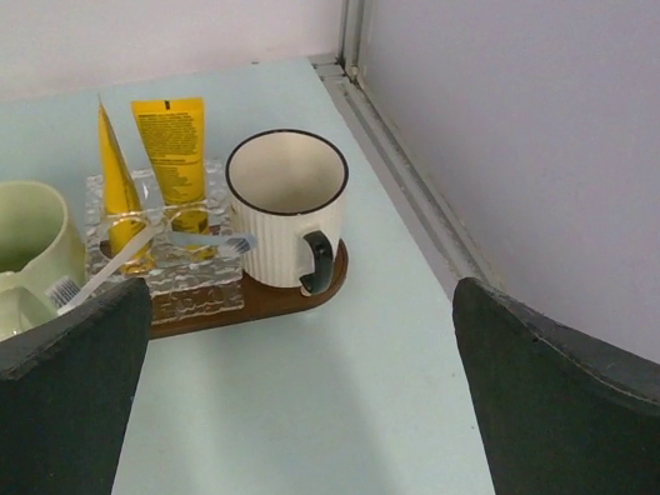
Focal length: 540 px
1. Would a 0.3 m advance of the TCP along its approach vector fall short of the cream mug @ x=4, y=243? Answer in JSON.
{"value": false}
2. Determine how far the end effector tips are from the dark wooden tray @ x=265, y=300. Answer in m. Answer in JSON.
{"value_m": 0.289}
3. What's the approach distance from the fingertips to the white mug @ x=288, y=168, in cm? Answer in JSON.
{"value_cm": 22.7}
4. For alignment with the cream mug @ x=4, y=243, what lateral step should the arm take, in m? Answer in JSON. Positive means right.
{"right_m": -0.221}
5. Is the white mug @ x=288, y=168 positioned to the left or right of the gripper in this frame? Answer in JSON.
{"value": "left"}
